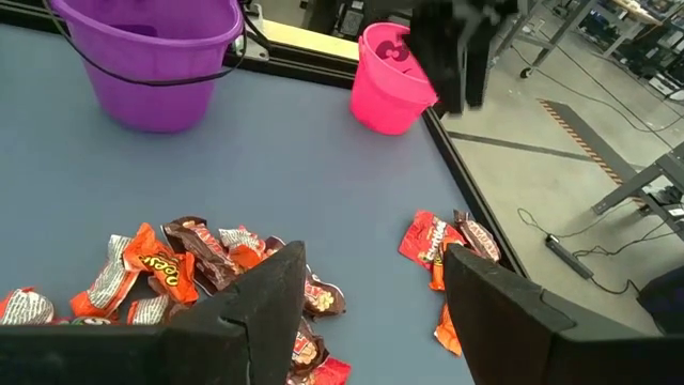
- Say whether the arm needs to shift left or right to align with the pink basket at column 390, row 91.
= right
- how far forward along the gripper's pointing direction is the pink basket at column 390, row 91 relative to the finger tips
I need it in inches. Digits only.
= 15.9
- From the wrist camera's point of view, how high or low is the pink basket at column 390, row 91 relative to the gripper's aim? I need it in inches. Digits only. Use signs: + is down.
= -0.9
